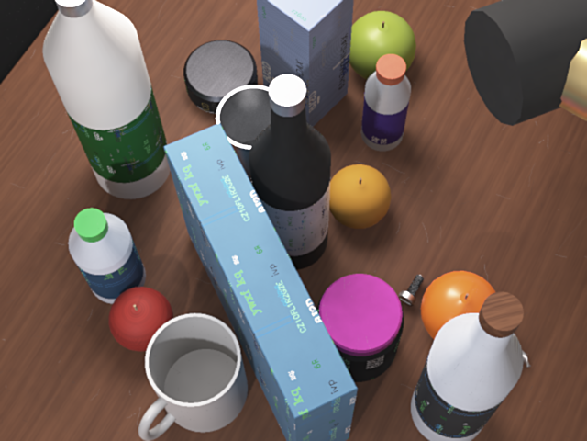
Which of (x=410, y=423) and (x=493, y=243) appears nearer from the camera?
(x=410, y=423)

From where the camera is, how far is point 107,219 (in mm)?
934

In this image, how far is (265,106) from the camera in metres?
1.030

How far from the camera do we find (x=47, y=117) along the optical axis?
112.1cm

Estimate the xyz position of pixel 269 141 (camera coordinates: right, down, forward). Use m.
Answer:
(-0.021, -0.070, 0.840)

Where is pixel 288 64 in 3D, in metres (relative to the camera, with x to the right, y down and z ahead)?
(-0.005, -0.165, 1.020)

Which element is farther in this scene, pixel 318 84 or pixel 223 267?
pixel 318 84

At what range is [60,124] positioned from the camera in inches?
43.96

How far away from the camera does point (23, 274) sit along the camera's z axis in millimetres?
1040

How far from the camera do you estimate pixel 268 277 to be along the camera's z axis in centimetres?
82.1

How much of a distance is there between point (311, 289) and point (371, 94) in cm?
21.7

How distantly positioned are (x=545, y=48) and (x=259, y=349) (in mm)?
338

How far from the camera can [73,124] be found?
95.6cm

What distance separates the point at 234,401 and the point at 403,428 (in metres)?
0.176

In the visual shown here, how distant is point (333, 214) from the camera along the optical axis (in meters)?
1.029

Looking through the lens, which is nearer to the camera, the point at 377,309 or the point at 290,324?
the point at 290,324

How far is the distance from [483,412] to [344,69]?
42.7 cm
